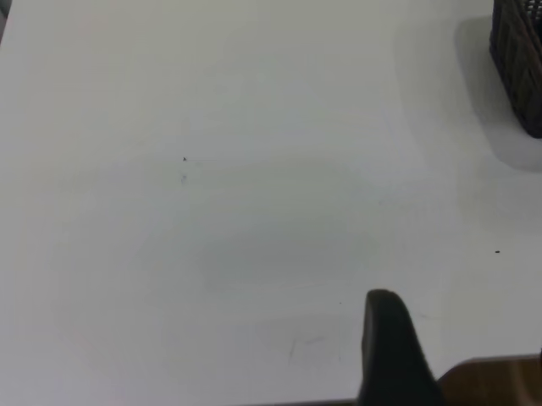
Q: From the camera, how far is the point at (142, 101)?
A: 540 millimetres
Q: how far away is the basket near (518, 60) from the camera in this shot
A: 466 millimetres
Q: What is the direct line distance between the point at (349, 192) and the basket near (518, 60)?
A: 189 millimetres
Q: Is it the point at (283, 192) or the point at (86, 379) that's farther from the camera?
A: the point at (283, 192)
Q: What's the depth to the point at (526, 325)?
A: 423 millimetres
Q: Can you tell how far the point at (111, 297) is from the camera?
A: 447 millimetres
Q: From the camera, how far is the point at (276, 265)?
A: 454 millimetres
